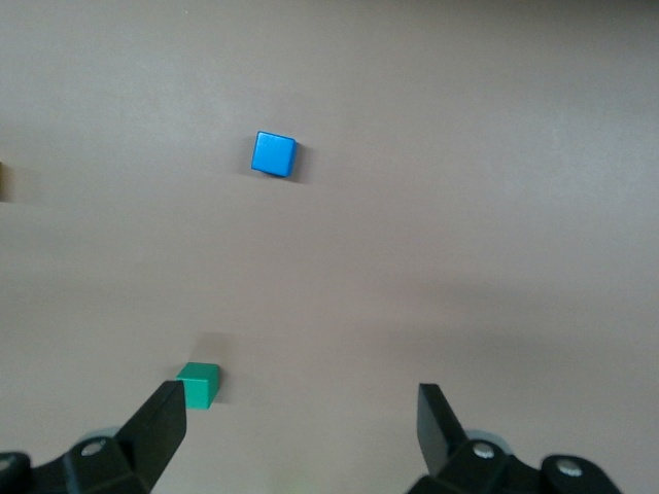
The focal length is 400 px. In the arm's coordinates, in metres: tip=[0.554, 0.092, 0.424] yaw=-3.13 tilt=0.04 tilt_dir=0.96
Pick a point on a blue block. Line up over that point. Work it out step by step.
Blue block: at (273, 159)
Spot straight below the gripper: (328, 246)
Gap right in the picture ≈ -0.070 m
Gap up in the picture ≈ 0.123 m
Picture right, in the arm's axes = (cos(yaw), sin(yaw)) = (cos(-3.13), sin(-3.13)) = (-1.000, -0.012)
Picture up, in the arm's axes = (-sin(yaw), cos(yaw)) = (0.012, -1.000)
Move = gap right * picture right + gap up * picture up = -0.070 * (-1.000, -0.012) + 0.123 * (0.012, -1.000) = (0.071, -0.122) m
Target = tip + move = (0.554, 0.092) + (0.071, -0.122) = (0.625, -0.030) m
Distance to move = sqrt(0.071^2 + (-0.122)^2) = 0.141 m
Already lined up (within 0.02 m)? 0.141 >= 0.02, so no
